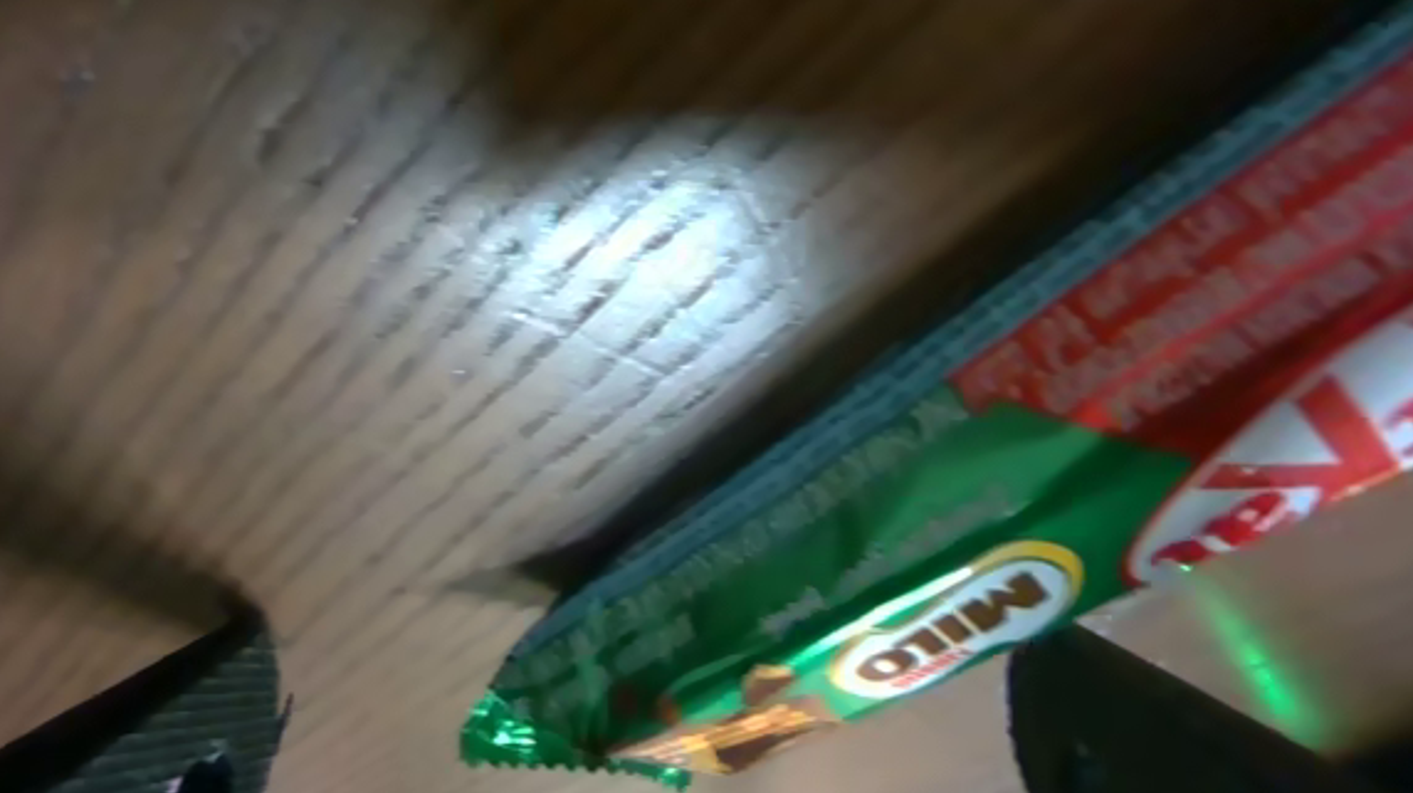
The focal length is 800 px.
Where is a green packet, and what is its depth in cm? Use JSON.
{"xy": [1167, 396], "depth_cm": 5.8}
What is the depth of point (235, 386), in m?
0.067
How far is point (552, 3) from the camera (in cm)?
4.8
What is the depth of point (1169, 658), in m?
0.148
